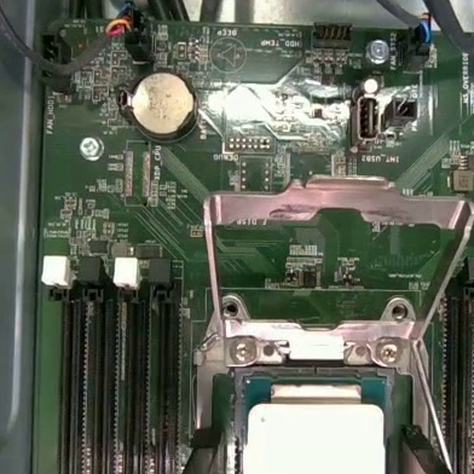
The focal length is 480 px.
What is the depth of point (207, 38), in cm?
16.0
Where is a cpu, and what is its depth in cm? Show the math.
Position in the image: (316, 464)
Endpoints: (243, 467), (383, 467)
Span in the image = 383 − 243 = 140 px
True span ≈ 4.3 cm
Distance from the camera = focal length × true span / span in the image = 480 × 4.3 / 140 = 14.7 cm
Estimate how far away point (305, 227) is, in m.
0.16
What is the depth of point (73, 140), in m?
0.16
